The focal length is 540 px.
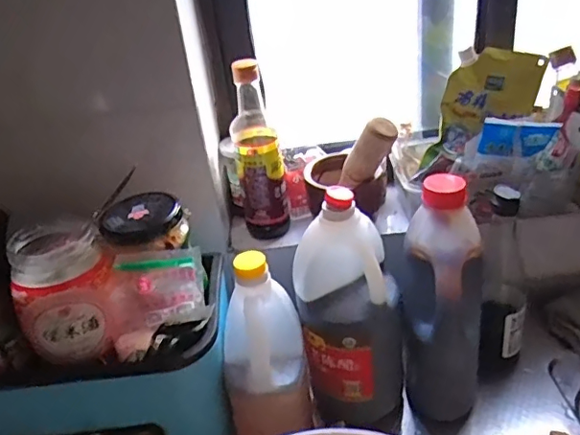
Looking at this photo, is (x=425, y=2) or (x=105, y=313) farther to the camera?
(x=425, y=2)

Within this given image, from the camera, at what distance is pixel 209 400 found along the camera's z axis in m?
0.571

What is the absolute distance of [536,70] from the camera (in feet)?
2.421

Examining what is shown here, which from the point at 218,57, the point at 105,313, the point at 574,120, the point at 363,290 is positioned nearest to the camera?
the point at 105,313

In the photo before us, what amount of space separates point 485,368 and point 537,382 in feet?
0.212

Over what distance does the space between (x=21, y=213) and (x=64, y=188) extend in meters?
0.066

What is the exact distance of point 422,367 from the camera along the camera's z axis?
0.663 meters

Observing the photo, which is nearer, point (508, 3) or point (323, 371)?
point (323, 371)

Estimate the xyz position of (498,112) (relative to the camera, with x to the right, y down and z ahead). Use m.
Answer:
(0.292, -0.148, 0.758)

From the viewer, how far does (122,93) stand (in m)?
0.659

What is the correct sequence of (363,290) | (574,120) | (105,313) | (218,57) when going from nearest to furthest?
1. (105,313)
2. (363,290)
3. (574,120)
4. (218,57)

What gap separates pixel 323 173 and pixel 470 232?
0.807ft

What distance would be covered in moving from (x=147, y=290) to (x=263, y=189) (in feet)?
0.820

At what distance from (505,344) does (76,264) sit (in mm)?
536

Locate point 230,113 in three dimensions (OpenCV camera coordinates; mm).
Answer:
(-88, -153, 800)

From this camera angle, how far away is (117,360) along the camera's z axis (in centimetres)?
55.4

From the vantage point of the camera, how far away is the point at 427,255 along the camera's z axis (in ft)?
1.937

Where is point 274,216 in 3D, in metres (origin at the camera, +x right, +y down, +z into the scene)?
(-0.021, -0.002, 0.755)

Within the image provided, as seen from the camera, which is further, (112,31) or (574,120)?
(574,120)

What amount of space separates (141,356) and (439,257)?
1.063ft

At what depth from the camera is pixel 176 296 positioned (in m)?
0.554

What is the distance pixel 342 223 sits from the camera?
1.841 ft

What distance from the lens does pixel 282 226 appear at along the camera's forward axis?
0.785 m
